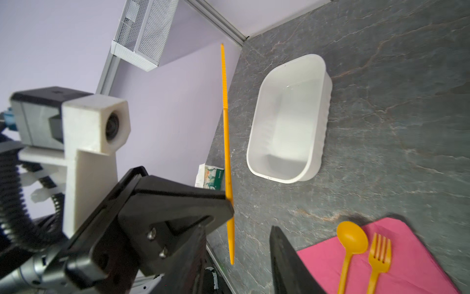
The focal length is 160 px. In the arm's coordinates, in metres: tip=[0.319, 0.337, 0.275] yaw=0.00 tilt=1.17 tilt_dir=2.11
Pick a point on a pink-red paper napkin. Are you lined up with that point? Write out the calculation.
Pink-red paper napkin: pixel (415, 275)
Going straight down, the gripper lands at: (369, 227)
Error right in the picture ~ 0.032 m
Error up in the picture ~ -0.049 m
Picture right, in the arm's axes = (cos(yaw), sin(yaw)) = (cos(0.00), sin(0.00)) = (1.000, 0.000)
Picture up, in the arm's axes = (-sin(yaw), cos(yaw)) = (0.000, 1.000)
Move = error right * picture right + error up * picture up = 0.032 * (1.000, 0.000) + (-0.049) * (0.000, 1.000) = (0.032, -0.049) m
Goal = tip + move = (0.319, 0.337) + (0.032, -0.049) = (0.351, 0.288) m
Length of the move = sqrt(0.032**2 + (-0.049)**2) = 0.059 m
Lined up (within 0.02 m)? 0.059 >= 0.02, so no
